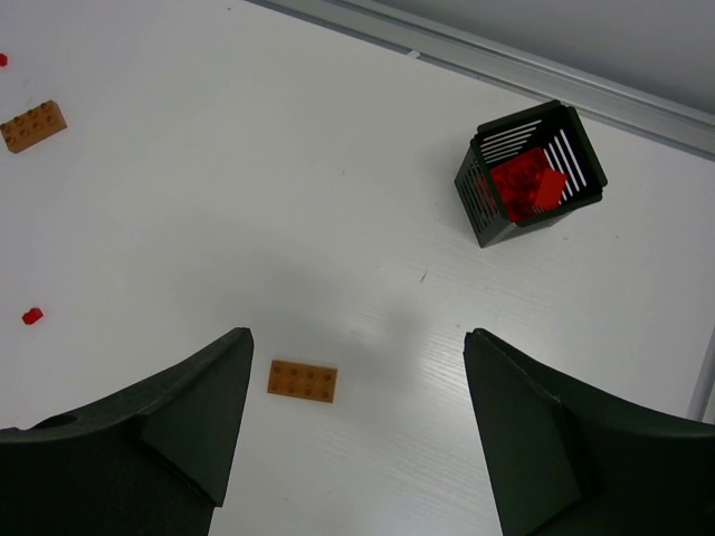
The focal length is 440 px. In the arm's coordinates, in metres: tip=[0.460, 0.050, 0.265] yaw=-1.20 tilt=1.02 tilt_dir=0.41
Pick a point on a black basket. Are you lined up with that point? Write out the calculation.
Black basket: pixel (550, 127)
Where the gripper would land if lowered vertically: (379, 341)
Error right in the image ≈ 0.146 m
Error up in the image ≈ 0.173 m
Image right, in the arm's axes = (cos(yaw), sin(yaw)) = (cos(-1.20), sin(-1.20)) = (0.362, -0.932)
Image up, in the arm's axes = (-sin(yaw), cos(yaw)) = (0.932, 0.362)
Move = error right · image right + error up · image up = 0.146 · (0.362, -0.932) + 0.173 · (0.932, 0.362) = (0.214, -0.073) m
Target = tip + move = (0.460, 0.050) + (0.214, -0.073) = (0.674, -0.023) m
Distance to move = √(0.214² + (-0.073)²) = 0.226 m
Lined up (within 0.02 m)? 0.226 ≥ 0.02, so no
